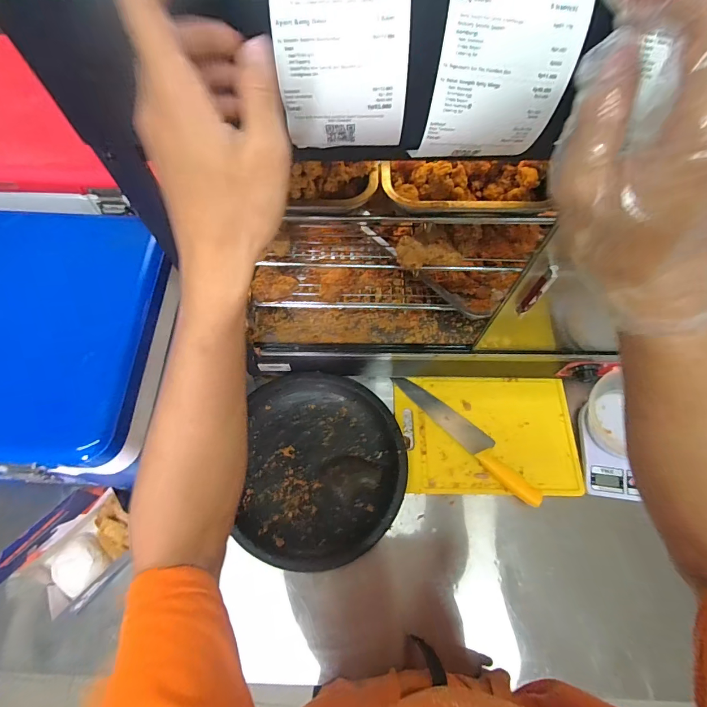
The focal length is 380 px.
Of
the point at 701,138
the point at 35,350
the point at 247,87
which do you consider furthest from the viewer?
the point at 35,350

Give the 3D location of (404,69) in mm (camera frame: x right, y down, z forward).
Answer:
(31, -169, 235)

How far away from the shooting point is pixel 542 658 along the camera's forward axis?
60.3cm

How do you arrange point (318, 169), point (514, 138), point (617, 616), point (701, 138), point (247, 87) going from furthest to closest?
point (617, 616) > point (318, 169) > point (514, 138) > point (247, 87) > point (701, 138)

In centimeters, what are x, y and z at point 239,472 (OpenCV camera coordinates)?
(-9.0, 9.5, 29.5)

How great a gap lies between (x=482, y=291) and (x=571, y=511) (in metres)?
0.427

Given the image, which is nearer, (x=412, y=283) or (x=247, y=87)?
(x=247, y=87)

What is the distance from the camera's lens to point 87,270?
775 millimetres

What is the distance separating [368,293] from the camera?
737mm

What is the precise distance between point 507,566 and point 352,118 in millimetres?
729

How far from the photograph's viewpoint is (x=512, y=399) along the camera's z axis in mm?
755

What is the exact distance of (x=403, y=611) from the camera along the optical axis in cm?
74.3

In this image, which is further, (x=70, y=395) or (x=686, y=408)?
(x=70, y=395)

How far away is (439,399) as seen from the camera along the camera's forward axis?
2.545ft

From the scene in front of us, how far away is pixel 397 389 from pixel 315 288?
0.868 feet

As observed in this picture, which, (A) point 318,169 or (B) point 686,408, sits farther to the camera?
(A) point 318,169

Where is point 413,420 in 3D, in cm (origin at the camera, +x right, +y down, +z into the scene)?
(12.2, 13.8, 76.2)

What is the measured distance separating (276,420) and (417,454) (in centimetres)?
28.1

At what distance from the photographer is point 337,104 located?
0.250 m

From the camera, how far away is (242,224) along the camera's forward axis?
20.7 centimetres

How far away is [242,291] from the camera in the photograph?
224 mm

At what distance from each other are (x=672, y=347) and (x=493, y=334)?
0.475 metres

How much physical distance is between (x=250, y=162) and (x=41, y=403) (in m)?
0.776
